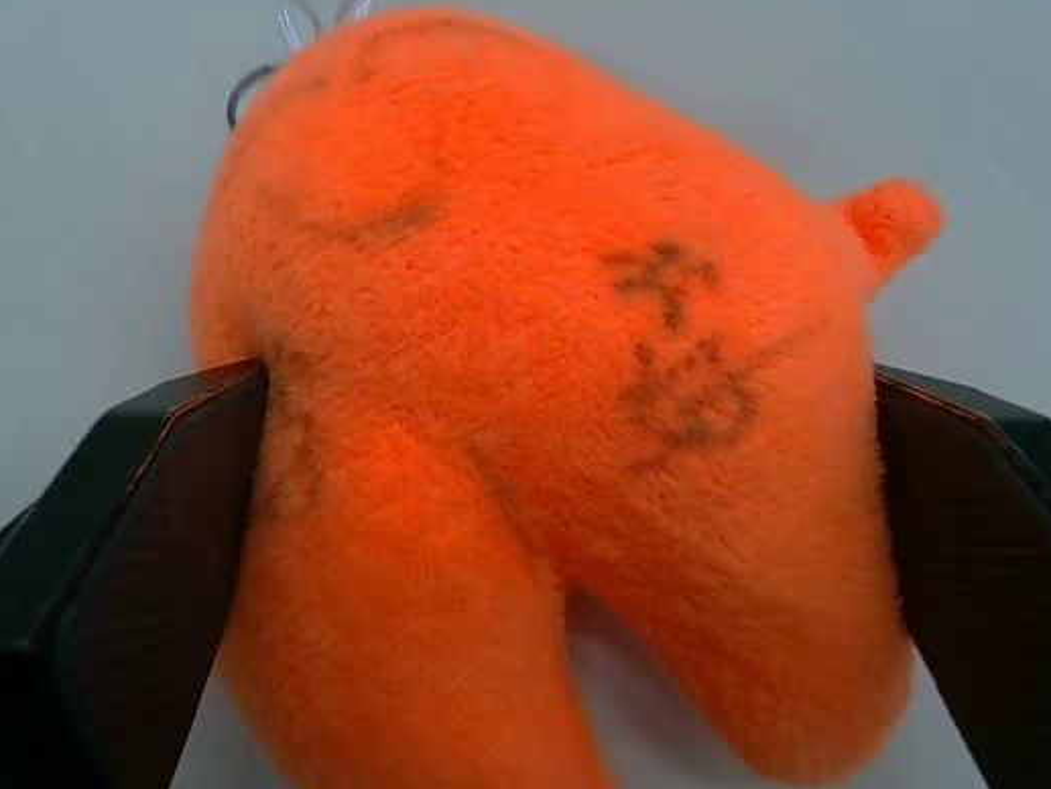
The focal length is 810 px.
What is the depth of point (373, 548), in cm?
7.9
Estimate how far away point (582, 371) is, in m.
0.078
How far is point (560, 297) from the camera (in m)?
0.080
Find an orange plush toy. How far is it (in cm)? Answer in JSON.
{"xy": [537, 403], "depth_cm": 7.8}
